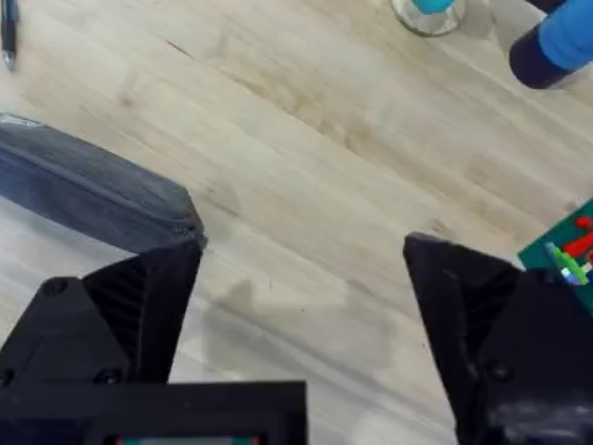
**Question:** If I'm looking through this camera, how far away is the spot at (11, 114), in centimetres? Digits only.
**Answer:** 46

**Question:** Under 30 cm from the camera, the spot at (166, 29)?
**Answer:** no

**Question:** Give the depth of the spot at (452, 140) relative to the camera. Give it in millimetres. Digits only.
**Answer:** 551

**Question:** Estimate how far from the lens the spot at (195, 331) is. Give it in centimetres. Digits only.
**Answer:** 47

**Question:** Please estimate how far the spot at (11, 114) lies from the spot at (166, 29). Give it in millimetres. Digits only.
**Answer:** 186

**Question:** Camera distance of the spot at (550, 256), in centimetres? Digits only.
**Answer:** 55

